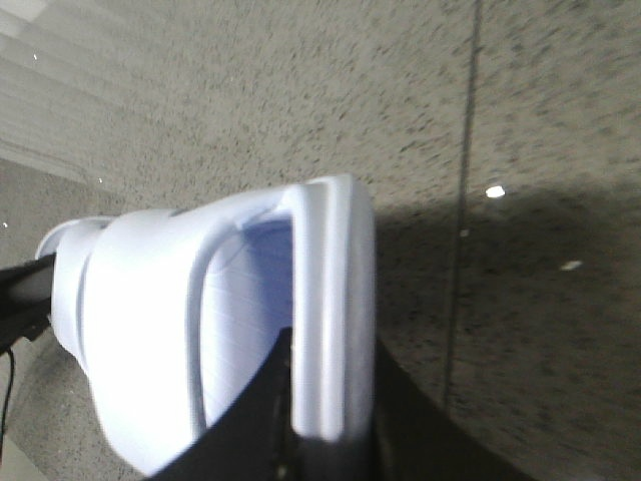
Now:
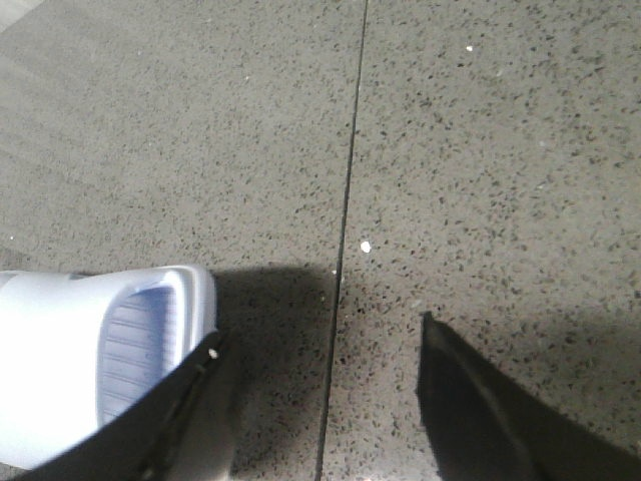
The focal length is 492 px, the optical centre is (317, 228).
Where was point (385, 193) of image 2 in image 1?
[521, 125]
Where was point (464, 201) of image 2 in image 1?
[637, 133]
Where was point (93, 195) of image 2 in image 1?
[176, 137]
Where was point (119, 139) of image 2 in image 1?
[199, 75]
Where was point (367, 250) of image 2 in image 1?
[498, 196]
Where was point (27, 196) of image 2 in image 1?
[113, 140]
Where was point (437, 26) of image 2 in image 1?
out of view
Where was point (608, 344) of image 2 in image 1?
out of view
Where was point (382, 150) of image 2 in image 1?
[515, 70]
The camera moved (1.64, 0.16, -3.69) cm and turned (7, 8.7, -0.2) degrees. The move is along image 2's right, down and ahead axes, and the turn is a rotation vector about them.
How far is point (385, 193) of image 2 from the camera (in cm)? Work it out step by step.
Match in image 1: (521, 125)
Lens distortion: small
Corrected for the turn = (521, 125) rotated by (-7, -8.7, 0.2) degrees = (436, 191)
Disparity in x = 436 - 385 = 51 px
Pixels from centre = 436 - 317 = 119 px
Depth = (focal length * move right - pixels from centre * move ahead) / disparity = (492 * 1.64 - 119 * (-3.69)) / 51 = (806.88 - (-439.11)) / 51 = 1245.99 / 51 = 24.4 cm
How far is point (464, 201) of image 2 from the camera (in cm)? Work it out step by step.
Match in image 1: (637, 133)
Lens distortion: small
Corrected for the turn = (637, 133) rotated by (-7, -8.7, 0.2) degrees = (536, 200)
Disparity in x = 536 - 464 = 72 px
Pixels from centre = 536 - 317 = 219 px
Depth = (focal length * move right - pixels from centre * move ahead) / disparity = (492 * 1.64 - 219 * (-3.69)) / 72 = (806.88 - (-808.11)) / 72 = 1614.99 / 72 = 22.4 cm
